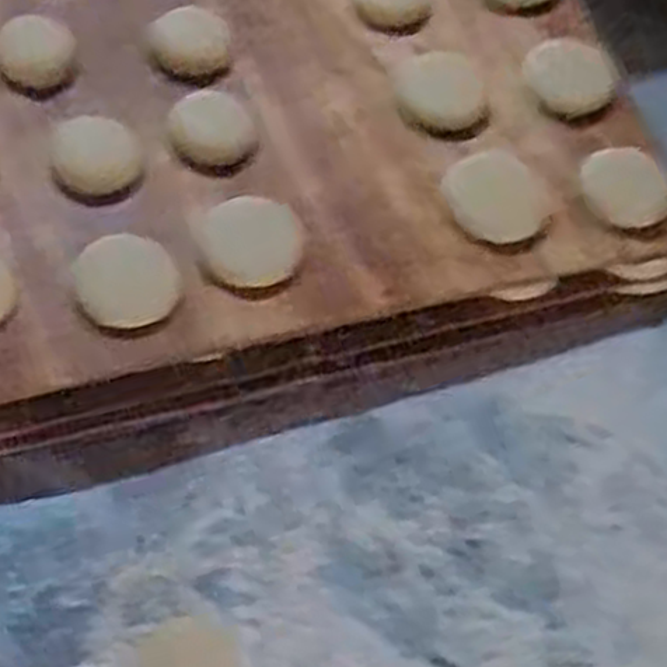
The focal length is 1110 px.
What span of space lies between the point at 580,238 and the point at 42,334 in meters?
0.34

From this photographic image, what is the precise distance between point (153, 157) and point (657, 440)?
360 mm

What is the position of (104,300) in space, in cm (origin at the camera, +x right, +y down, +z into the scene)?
(-13.5, -1.9, 64.2)

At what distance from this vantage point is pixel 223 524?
24.88 inches

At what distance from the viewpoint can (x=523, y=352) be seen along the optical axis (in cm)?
72.1

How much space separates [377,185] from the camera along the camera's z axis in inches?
28.50

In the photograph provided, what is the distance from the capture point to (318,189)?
2.339ft

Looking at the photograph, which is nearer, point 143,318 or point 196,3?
point 143,318

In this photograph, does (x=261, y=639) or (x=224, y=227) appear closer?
(x=261, y=639)

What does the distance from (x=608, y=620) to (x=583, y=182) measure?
0.913 ft

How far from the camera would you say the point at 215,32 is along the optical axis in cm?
76.6

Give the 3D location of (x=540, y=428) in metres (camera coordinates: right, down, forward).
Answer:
(0.123, 0.057, 0.686)

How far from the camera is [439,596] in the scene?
2.047 feet

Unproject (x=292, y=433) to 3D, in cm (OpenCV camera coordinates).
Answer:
(-2.5, 6.0, 66.6)

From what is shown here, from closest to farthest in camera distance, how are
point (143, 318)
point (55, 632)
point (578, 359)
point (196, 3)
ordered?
1. point (55, 632)
2. point (143, 318)
3. point (578, 359)
4. point (196, 3)

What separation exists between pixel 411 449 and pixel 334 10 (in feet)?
1.09

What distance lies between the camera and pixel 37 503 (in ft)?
2.05

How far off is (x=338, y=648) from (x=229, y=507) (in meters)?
0.10

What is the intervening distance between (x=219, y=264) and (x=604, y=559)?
11.13 inches

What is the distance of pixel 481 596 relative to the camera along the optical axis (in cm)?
62.9

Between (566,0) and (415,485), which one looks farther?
(566,0)

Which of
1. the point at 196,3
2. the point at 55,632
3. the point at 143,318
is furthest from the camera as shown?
the point at 196,3

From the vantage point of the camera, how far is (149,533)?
24.61 inches
